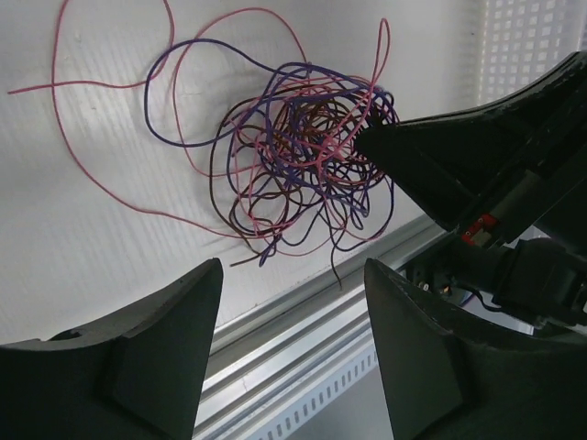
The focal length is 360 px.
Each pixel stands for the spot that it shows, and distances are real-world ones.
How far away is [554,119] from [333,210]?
191 millimetres

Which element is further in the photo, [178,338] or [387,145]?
[387,145]

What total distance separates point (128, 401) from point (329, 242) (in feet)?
0.905

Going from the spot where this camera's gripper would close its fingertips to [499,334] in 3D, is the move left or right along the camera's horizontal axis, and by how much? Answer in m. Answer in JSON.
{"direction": "right", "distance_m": 0.045}

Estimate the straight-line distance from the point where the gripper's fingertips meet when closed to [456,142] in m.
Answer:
0.120

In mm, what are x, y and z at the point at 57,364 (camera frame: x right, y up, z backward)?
(-31, -19, -49)

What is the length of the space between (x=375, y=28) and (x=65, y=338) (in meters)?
0.318

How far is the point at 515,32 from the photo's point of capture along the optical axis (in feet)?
1.153

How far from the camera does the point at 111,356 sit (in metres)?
0.063

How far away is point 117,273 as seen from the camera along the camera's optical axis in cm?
23.3

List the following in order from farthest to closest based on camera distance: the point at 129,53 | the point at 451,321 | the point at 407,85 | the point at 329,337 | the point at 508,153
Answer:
the point at 329,337 → the point at 407,85 → the point at 129,53 → the point at 508,153 → the point at 451,321

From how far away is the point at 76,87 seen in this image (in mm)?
194

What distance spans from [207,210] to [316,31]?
15.7 centimetres

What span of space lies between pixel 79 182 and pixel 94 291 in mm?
69

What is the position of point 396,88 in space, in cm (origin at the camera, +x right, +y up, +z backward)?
(10.6, 13.0, -33.0)

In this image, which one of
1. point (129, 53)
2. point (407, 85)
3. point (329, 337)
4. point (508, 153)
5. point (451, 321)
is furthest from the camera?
point (329, 337)

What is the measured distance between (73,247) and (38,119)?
0.073 meters

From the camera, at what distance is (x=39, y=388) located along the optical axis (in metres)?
0.050

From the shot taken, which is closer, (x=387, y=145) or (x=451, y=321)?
(x=451, y=321)

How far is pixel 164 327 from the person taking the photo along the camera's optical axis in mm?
87

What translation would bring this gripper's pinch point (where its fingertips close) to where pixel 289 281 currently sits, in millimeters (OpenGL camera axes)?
(7, -31, -171)

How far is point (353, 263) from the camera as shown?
14.28 inches

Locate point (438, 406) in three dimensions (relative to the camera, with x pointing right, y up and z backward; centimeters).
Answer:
(3.2, -3.6, -7.2)

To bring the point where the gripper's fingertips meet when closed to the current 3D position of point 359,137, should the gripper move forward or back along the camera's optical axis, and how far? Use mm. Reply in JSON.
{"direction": "forward", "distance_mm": 66}

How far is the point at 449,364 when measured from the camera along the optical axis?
0.219 ft

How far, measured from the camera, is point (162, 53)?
0.212 m
